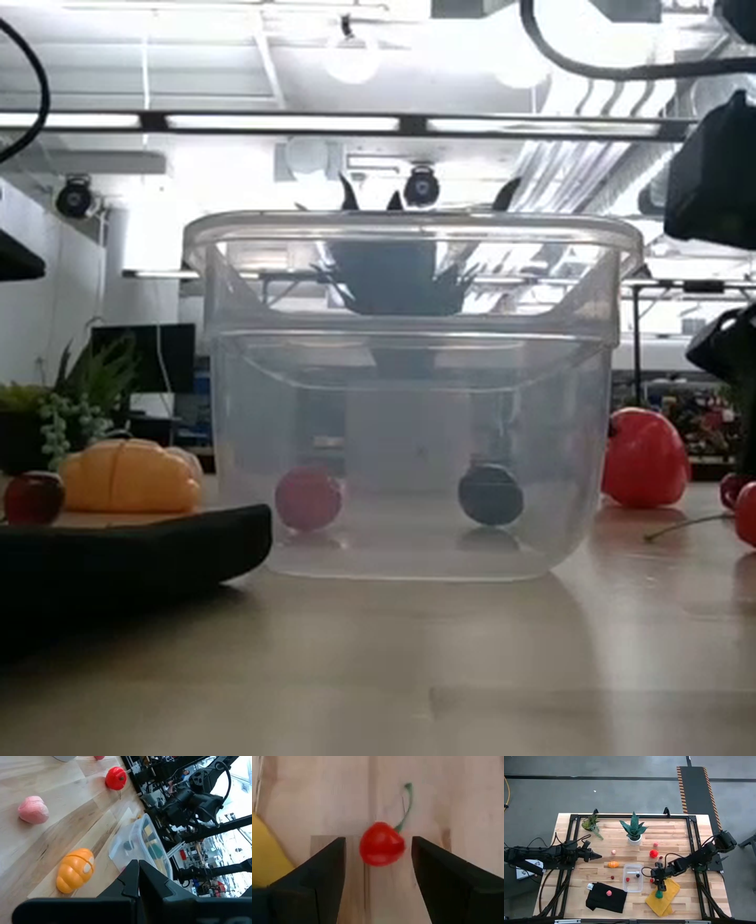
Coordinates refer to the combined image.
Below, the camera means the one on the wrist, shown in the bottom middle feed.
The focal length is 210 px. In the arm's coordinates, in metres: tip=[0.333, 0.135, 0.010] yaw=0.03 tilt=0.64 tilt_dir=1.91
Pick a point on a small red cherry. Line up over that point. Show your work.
Small red cherry: at (381, 845)
Where the gripper would land: (383, 846)
Offset right in the picture ≈ -0.001 m
Offset up in the picture ≈ 0.000 m
Picture right, in the arm's axes = (cos(yaw), sin(yaw)) = (cos(0.03), sin(0.03)) = (1.000, 0.030)
Picture up, in the arm's axes = (-sin(yaw), cos(yaw)) = (-0.030, 1.000)
Move = offset right × picture right + offset up × picture up = -0.001 × (1.000, 0.030) + 0.000 × (-0.030, 1.000) = (-0.001, 0.000) m
Target = tip + move = (0.333, 0.135) + (-0.001, 0.000) = (0.332, 0.135) m
Length of the move = √((-0.001)² + 0.000²) = 0.001 m
Lined up before moving (within 0.02 m)? 0.001 < 0.02, so yes
